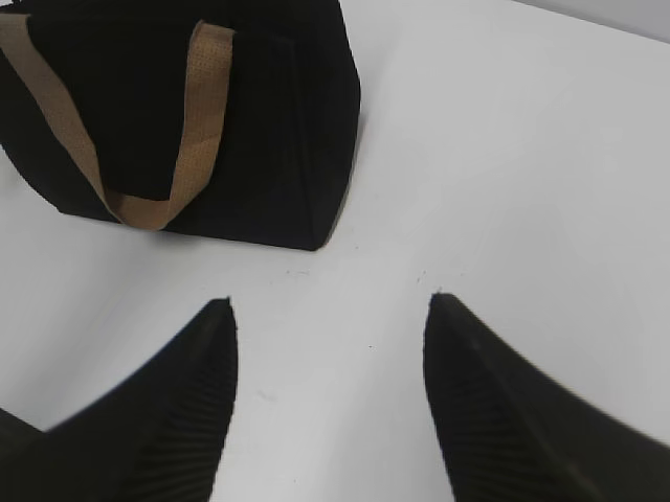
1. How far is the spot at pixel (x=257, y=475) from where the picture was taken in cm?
~36.6 centimeters
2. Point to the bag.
(x=209, y=115)
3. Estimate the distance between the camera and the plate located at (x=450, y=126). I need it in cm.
no plate in this image
